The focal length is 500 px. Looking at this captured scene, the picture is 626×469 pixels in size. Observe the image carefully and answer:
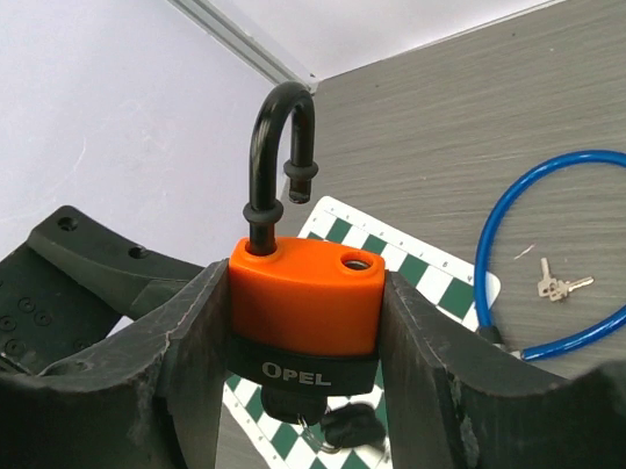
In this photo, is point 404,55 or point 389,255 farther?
point 404,55

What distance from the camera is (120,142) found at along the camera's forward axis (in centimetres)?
73.8

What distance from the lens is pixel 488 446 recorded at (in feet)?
0.19

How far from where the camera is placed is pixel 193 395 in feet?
0.31

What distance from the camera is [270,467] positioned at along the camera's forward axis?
0.63m

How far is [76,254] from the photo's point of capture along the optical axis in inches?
7.72

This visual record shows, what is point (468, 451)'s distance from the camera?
0.06 metres

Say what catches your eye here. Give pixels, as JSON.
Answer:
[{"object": "blue cable lock", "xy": [577, 246]}]

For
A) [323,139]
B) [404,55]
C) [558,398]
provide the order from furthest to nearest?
[323,139], [404,55], [558,398]

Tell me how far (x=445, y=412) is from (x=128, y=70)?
78.7cm

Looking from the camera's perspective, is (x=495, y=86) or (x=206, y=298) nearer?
(x=206, y=298)

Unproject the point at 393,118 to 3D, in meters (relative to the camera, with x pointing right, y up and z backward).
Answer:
(0.118, 0.170, -0.734)

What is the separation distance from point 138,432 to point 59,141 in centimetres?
71.0

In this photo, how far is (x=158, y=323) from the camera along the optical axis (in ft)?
0.33

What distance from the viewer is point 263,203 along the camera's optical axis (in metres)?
0.13

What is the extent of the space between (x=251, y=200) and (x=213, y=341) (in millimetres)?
38

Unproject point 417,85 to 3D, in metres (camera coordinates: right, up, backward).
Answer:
(0.152, 0.218, -0.726)

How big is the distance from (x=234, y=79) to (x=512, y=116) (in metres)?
0.50
